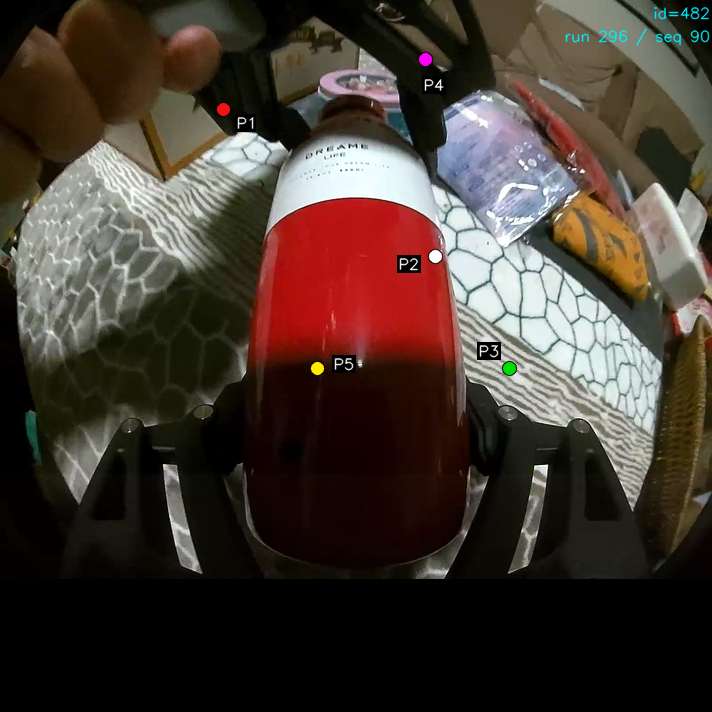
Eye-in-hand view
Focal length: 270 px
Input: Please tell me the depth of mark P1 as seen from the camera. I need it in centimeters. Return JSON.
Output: {"estimate_cm": 10.9}
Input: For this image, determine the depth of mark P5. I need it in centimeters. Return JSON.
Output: {"estimate_cm": 6.5}
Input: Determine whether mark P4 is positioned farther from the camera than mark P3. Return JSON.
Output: {"estimate": false}
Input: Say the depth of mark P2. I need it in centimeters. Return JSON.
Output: {"estimate_cm": 8.9}
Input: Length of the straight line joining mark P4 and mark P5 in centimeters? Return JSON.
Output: {"estimate_cm": 11.6}
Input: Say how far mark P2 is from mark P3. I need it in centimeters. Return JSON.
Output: {"estimate_cm": 11.1}
